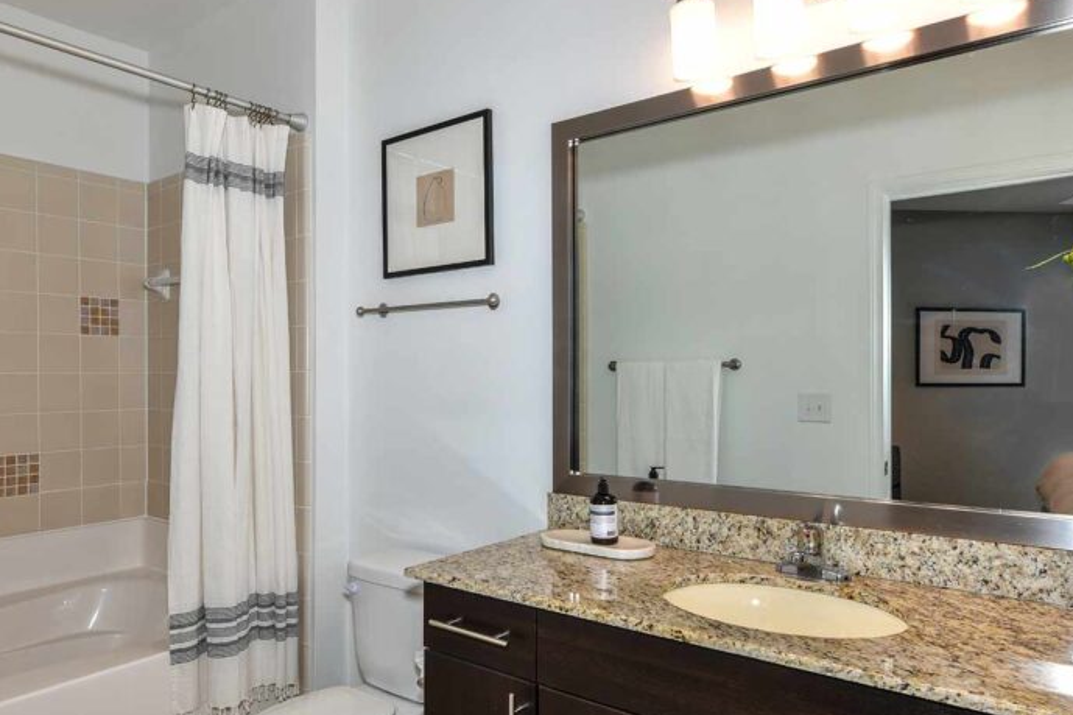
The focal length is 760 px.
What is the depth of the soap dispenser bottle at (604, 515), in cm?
170.7
